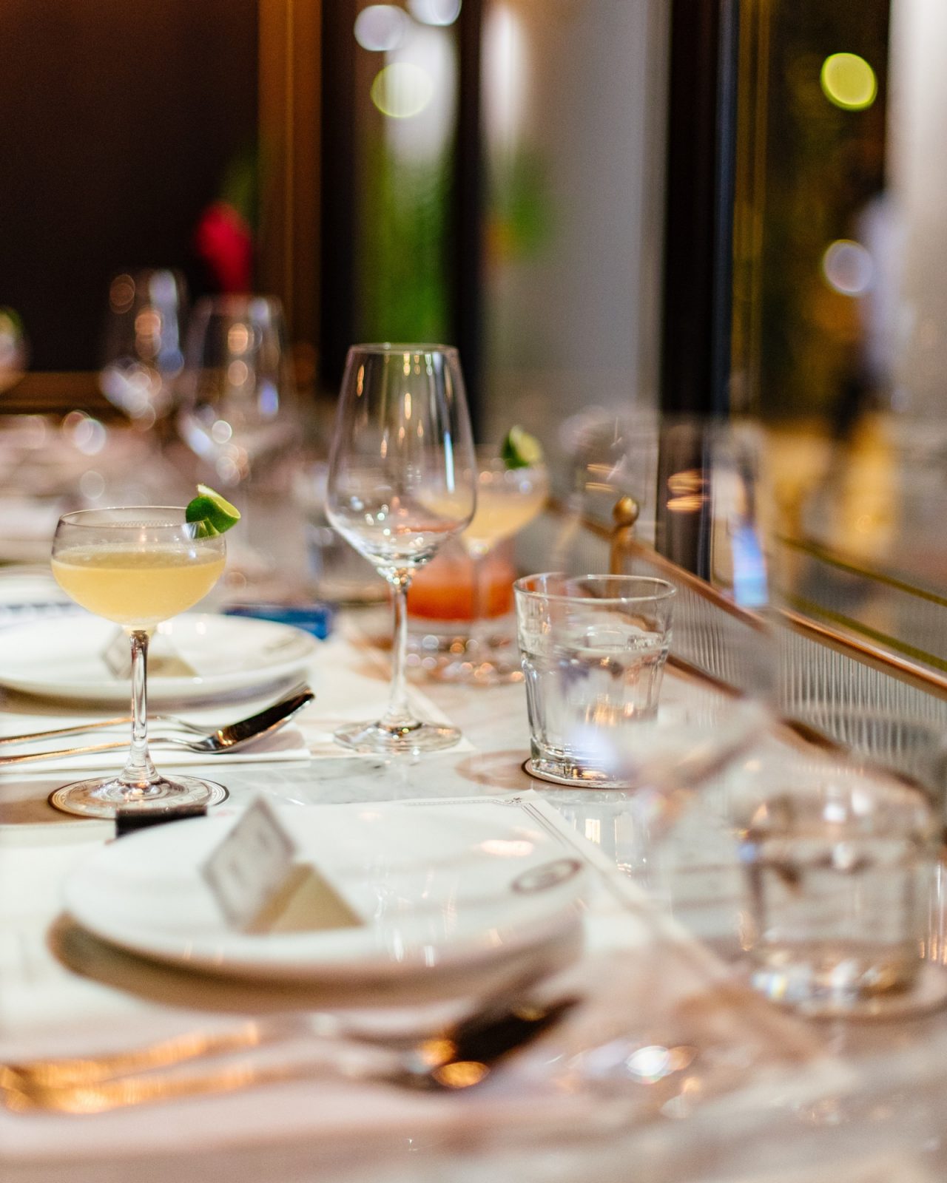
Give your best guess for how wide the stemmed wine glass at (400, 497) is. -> I'd estimate 8.3 cm.
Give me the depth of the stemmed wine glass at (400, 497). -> Its depth is about 126.6 cm.
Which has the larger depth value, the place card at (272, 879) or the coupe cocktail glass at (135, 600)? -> The coupe cocktail glass is deeper.
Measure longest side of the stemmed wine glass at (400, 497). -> Probably 23.3 cm.
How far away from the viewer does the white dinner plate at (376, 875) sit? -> The depth is 95.1 cm.
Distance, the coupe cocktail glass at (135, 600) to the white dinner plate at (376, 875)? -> That's roughly 26.7 cm.
